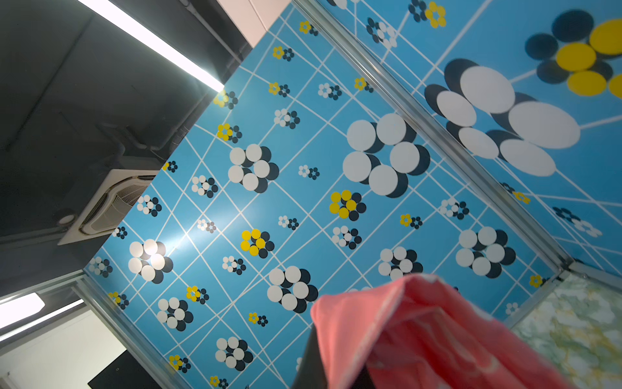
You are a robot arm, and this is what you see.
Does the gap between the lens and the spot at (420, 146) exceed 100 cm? nope
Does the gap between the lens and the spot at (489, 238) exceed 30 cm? yep
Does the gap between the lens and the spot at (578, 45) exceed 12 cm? yep
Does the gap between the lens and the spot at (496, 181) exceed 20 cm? yep
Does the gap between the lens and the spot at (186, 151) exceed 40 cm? yep
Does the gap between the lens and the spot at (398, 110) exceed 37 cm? yep
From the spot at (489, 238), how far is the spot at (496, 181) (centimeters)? About 14.7 cm, straight-line.
